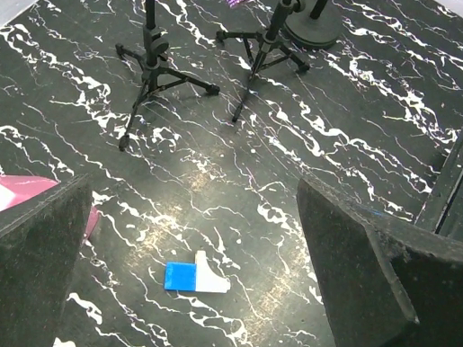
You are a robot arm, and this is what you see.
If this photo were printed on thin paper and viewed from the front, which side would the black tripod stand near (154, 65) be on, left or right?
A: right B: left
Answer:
B
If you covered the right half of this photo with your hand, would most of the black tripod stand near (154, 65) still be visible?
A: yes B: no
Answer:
A
